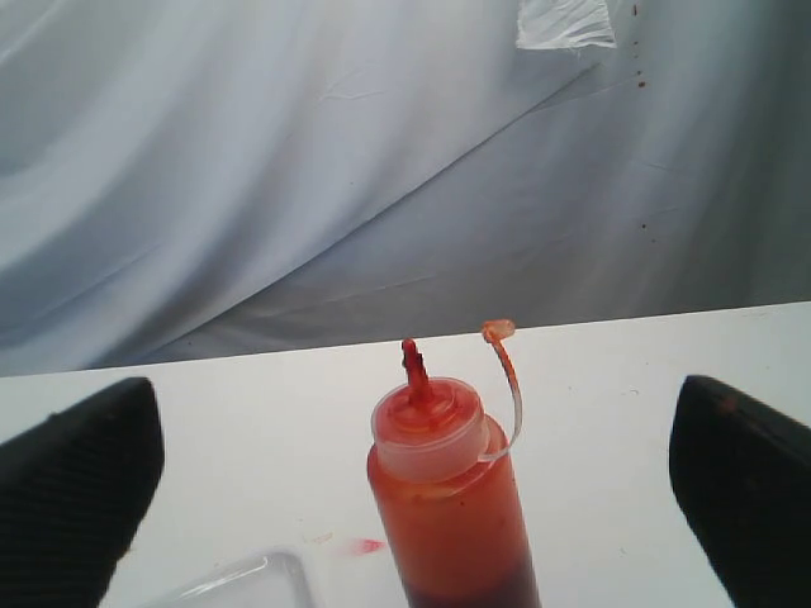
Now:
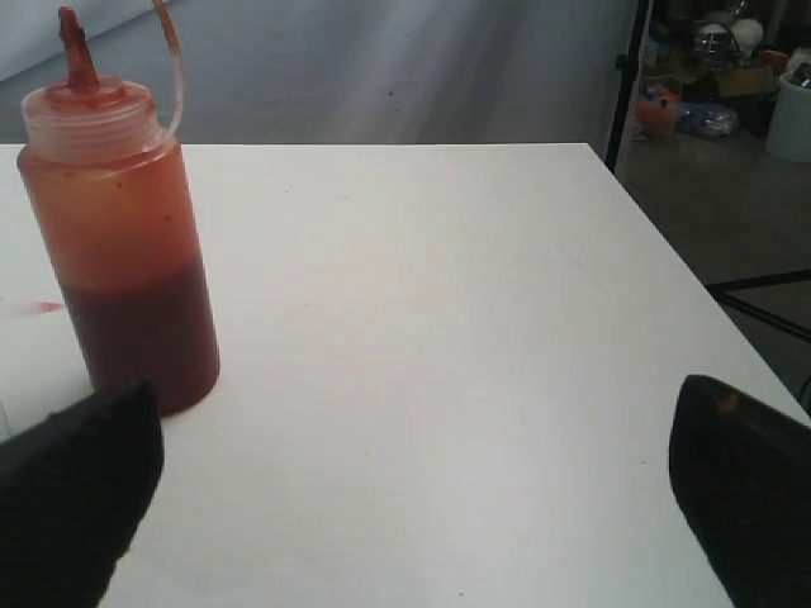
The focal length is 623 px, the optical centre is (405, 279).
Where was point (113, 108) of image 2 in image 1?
[452, 426]
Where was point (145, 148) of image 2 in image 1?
[479, 457]
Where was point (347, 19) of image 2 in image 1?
[589, 166]
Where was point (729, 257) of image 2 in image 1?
out of view
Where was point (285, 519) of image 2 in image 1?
out of view
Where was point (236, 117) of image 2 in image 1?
[486, 271]
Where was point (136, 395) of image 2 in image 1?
on the gripper
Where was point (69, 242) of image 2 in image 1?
[415, 553]
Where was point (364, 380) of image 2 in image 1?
out of view
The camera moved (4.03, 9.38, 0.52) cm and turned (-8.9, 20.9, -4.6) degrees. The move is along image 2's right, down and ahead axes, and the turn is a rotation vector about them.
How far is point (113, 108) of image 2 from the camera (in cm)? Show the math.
Match in image 1: (452, 426)
Lens distortion: small
With the camera's turn undone = (452, 426) rotated by (8.9, -20.9, 4.6) degrees = (212, 324)
Disparity in y = 324 − 108 = 216 px
Pixels from centre = 324 − 279 = 45 px
Depth = (focal length × move down − pixels from centre × move ahead) ÷ disparity = (623 × 9.38 − 45 × 0.52) ÷ 216 = (5843.74 − 23.4) ÷ 216 = 5820.34 ÷ 216 = 26.9 cm
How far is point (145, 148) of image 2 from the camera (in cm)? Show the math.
Match in image 1: (479, 457)
Lens distortion: small
With the camera's turn undone = (479, 457) rotated by (8.9, -20.9, 4.6) degrees = (238, 355)
Disparity in y = 355 − 148 = 207 px
Pixels from centre = 355 − 279 = 76 px
Depth = (focal length × move down − pixels from centre × move ahead) ÷ disparity = (623 × 9.38 − 76 × 0.52) ÷ 207 = (5843.74 − 39.52) ÷ 207 = 5804.22 ÷ 207 = 28.0 cm
